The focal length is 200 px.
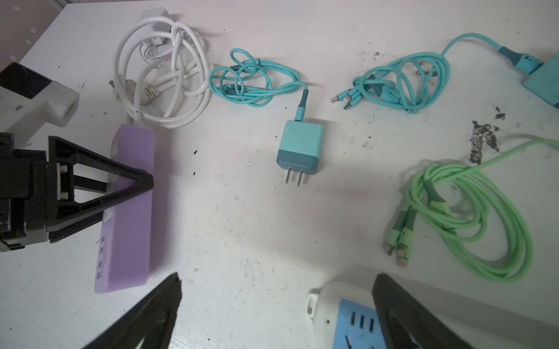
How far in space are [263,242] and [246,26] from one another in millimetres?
317

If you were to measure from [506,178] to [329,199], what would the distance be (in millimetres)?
159

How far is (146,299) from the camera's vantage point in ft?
0.245

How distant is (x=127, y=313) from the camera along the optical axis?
0.069 metres

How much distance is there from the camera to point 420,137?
0.676 feet

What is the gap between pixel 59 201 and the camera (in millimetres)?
143

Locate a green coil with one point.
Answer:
[469, 217]

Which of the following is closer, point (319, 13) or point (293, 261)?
point (293, 261)

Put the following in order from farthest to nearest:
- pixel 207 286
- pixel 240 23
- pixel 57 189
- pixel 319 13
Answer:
pixel 240 23 → pixel 319 13 → pixel 207 286 → pixel 57 189

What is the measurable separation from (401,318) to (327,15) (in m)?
0.350

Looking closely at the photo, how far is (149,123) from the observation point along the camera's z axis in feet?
0.944

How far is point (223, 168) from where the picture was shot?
238 mm

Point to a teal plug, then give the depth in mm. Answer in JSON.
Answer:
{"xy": [300, 148], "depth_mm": 196}

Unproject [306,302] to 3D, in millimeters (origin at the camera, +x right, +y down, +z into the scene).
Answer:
(25, 107, 173)

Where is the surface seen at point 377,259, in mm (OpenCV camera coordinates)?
(89, 73, 176)

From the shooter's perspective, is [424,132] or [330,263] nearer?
[330,263]

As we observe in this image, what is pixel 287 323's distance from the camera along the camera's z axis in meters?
0.173

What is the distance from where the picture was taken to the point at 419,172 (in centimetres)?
18.1

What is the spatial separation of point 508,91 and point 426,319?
0.878ft
